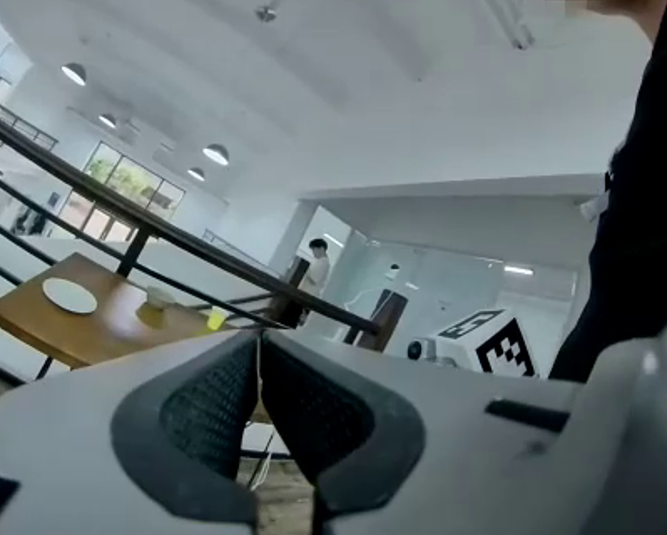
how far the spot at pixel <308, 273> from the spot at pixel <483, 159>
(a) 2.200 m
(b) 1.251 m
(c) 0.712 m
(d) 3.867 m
a
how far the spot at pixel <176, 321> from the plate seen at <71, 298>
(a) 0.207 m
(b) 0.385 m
b
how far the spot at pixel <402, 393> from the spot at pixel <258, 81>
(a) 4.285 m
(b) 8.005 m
a
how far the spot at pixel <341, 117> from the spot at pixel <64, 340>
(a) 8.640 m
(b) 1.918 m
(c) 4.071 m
c
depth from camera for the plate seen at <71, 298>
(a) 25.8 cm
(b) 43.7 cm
b
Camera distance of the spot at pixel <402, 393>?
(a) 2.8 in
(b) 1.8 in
a
